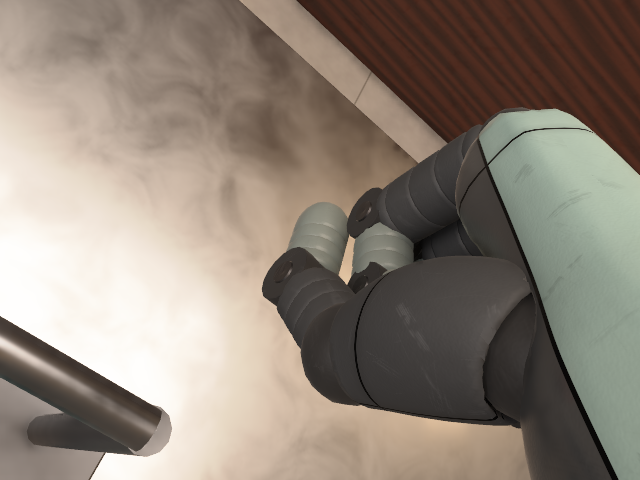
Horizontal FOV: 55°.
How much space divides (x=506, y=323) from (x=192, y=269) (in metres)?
0.43

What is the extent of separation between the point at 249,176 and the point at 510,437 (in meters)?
0.40

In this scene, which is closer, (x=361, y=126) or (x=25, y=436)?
(x=25, y=436)

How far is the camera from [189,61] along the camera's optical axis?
1.830 feet

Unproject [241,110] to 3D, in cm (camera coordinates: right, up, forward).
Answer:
(-7.4, 12.2, 57.7)

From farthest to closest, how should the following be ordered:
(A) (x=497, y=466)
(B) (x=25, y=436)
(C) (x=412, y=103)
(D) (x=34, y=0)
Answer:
(C) (x=412, y=103), (A) (x=497, y=466), (D) (x=34, y=0), (B) (x=25, y=436)

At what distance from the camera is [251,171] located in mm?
566

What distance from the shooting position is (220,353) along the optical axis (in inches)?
19.85

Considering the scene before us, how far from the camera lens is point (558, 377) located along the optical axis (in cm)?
8.1

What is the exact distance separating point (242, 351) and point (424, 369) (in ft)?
1.40

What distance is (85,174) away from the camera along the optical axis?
0.48 metres

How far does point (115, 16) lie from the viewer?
0.53 m

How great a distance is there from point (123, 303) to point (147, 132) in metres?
0.15

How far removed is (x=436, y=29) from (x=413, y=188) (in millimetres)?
1705

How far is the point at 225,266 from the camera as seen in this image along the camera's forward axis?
0.53m

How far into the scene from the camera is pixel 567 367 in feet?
0.27

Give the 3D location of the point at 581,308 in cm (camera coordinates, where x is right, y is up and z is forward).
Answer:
(3.6, -0.9, 8.4)

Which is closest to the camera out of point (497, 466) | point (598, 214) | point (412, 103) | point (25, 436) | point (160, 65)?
point (598, 214)

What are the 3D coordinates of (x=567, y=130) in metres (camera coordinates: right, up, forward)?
(0.049, 0.022, 0.122)

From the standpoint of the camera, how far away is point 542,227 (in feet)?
0.33

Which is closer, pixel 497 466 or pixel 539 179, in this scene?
pixel 539 179

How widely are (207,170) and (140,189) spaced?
0.213 ft

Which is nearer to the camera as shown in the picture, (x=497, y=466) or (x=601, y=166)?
(x=601, y=166)
